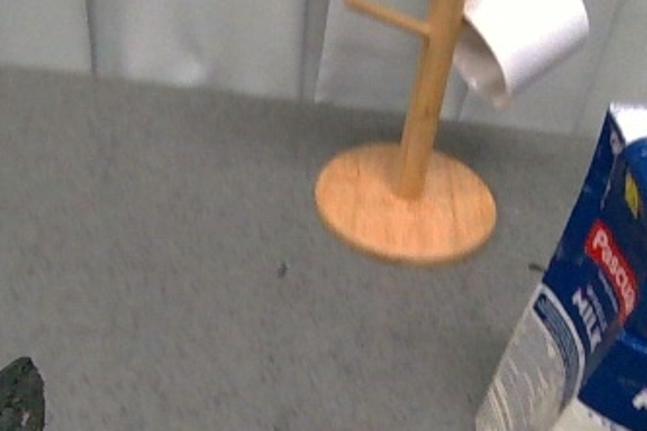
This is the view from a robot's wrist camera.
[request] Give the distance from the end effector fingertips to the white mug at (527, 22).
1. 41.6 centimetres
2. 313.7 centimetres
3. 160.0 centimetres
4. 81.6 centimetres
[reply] 1. 41.6 centimetres
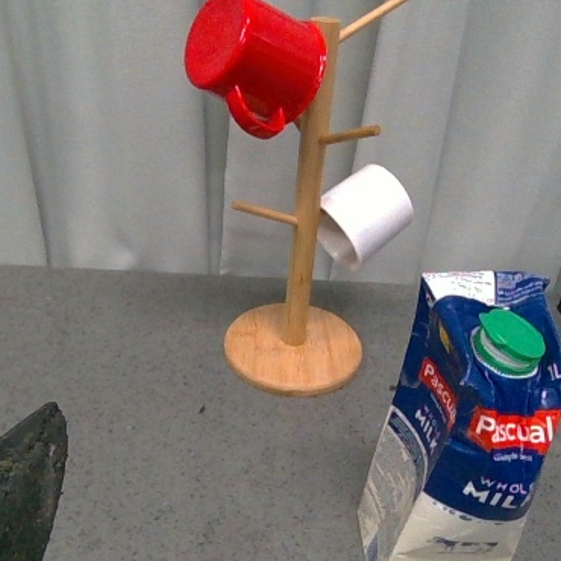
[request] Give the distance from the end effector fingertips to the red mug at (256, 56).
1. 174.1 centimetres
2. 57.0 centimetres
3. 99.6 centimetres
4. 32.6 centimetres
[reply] 4. 32.6 centimetres
